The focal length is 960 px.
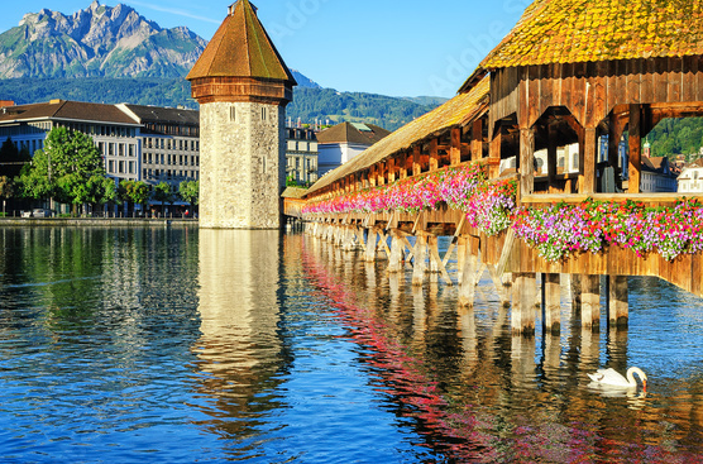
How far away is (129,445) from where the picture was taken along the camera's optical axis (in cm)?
1231

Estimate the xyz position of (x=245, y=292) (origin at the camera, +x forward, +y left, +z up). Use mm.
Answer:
(33806, 3641, -2104)

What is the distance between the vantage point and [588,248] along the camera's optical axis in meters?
16.3

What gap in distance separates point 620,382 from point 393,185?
69.0 feet

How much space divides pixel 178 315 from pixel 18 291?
9.14 metres

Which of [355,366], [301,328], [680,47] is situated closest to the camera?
[680,47]

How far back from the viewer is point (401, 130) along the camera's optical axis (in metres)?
37.8

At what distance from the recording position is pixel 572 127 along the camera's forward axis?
2362 cm

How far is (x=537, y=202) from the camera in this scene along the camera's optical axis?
1691 centimetres

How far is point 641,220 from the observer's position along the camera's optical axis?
1578cm

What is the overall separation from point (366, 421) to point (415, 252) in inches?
814

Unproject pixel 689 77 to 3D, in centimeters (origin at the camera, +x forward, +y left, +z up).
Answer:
(1553, -558, 254)

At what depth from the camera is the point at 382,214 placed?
130 ft

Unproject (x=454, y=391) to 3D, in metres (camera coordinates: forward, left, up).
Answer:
(15.49, -1.67, -2.57)

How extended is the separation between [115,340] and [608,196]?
1163 cm

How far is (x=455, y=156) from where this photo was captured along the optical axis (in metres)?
25.7

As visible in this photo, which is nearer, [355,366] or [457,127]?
[355,366]

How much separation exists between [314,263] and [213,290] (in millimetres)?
16272

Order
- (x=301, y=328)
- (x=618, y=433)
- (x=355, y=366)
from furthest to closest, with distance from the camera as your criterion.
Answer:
(x=301, y=328), (x=355, y=366), (x=618, y=433)

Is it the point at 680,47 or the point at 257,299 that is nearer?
the point at 680,47

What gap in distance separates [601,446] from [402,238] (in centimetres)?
2749

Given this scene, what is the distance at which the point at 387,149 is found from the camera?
31465mm

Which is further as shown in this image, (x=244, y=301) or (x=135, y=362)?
(x=244, y=301)
